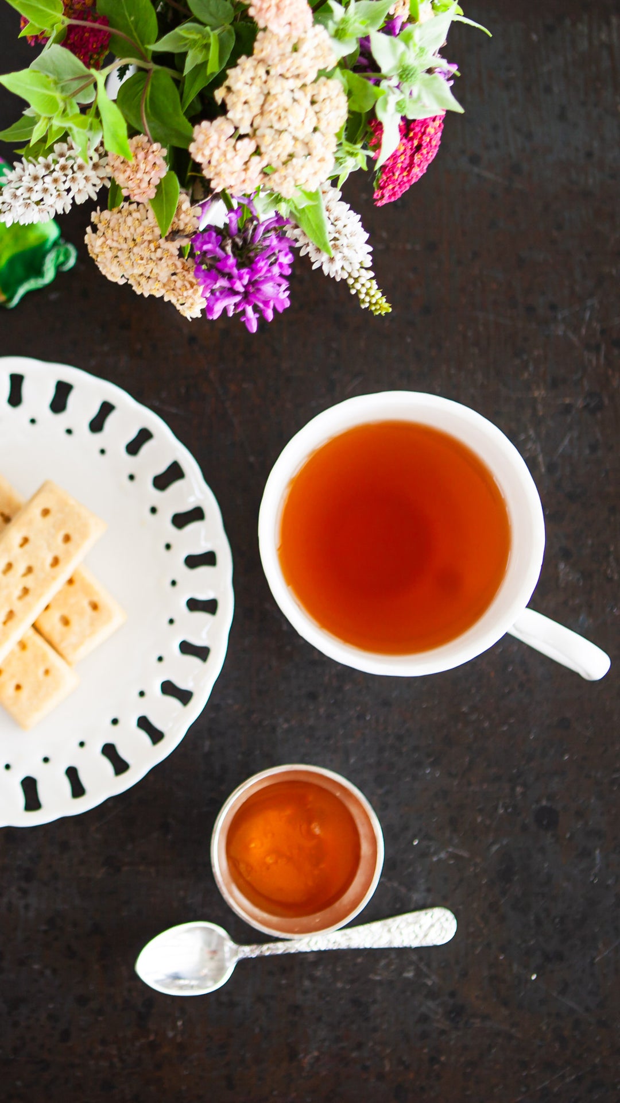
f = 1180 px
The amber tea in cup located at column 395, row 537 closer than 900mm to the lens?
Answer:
Yes.
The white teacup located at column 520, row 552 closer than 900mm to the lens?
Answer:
Yes.
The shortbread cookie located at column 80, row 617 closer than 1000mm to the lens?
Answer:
Yes.
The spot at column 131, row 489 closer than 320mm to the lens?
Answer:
No.
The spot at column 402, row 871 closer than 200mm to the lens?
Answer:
No.
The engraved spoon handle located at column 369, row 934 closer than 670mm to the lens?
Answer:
Yes.
